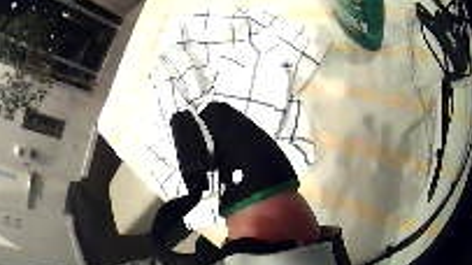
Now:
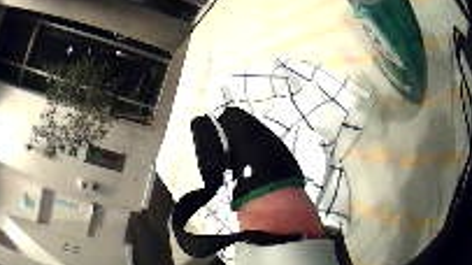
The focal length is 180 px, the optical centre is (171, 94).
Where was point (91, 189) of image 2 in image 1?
[29, 157]
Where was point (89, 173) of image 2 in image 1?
[26, 139]
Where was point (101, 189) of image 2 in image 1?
[39, 157]
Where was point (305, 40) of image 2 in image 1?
out of view
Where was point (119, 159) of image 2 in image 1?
[58, 125]
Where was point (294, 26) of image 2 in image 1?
out of view
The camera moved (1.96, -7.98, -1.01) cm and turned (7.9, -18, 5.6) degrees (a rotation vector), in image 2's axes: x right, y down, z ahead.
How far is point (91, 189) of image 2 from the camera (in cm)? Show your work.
In image 1: (29, 157)
Lens distortion: too large to triangulate
Depth by eye ≈ 248.8 cm
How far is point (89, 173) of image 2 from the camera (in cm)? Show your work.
In image 1: (26, 139)
Lens distortion: too large to triangulate
Depth by eye ≈ 253.8 cm
